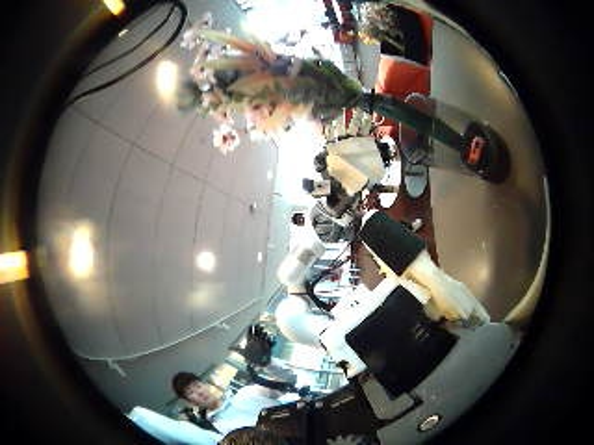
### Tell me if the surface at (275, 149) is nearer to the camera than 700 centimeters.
Yes.

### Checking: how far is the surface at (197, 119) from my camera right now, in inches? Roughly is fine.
Depth: 59 inches.

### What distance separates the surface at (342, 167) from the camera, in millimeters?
It's roughly 231 millimeters from the lens.

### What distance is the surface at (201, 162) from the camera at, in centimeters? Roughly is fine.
Approximately 169 centimeters.

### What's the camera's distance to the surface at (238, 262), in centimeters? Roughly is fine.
Looks like 252 centimeters.

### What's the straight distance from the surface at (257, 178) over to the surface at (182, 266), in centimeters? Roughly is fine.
Roughly 232 centimeters in a straight line.

